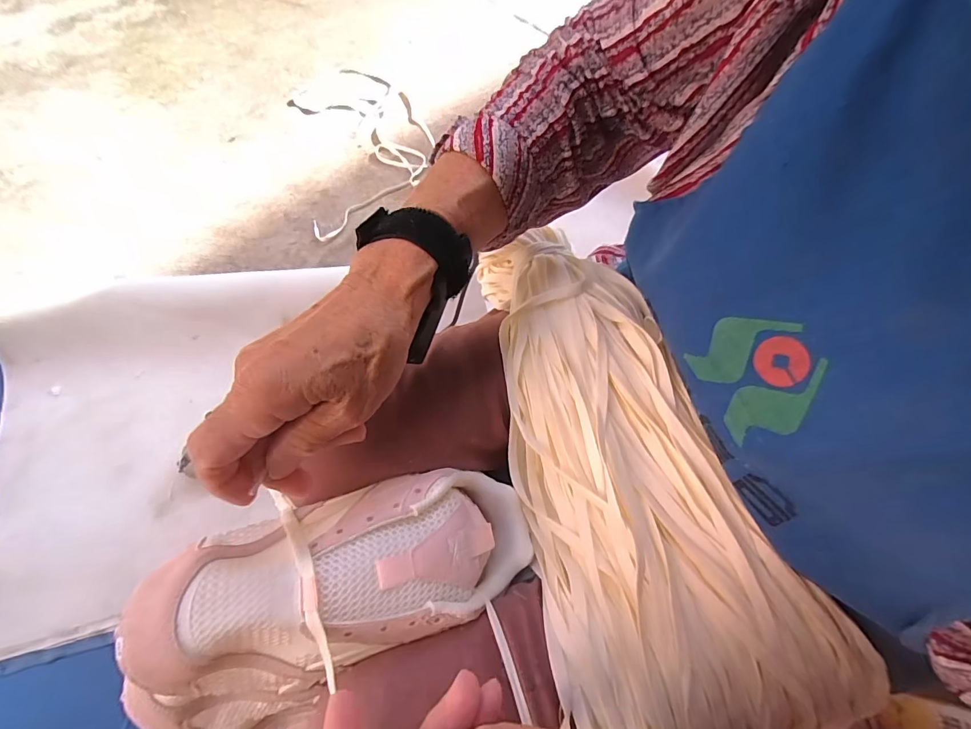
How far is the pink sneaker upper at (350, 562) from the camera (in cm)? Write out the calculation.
Opposite edges: (118, 660), (525, 524)
Actual size ≈ 25.4 cm
Size in the image = √((525 − 118)² + (660 − 524)²) = 429 px
Focal length ≈ 440 px
Distance from the camera = focal length × actual size / size in the image = 440 × 25.4 / 429 = 26.1 cm
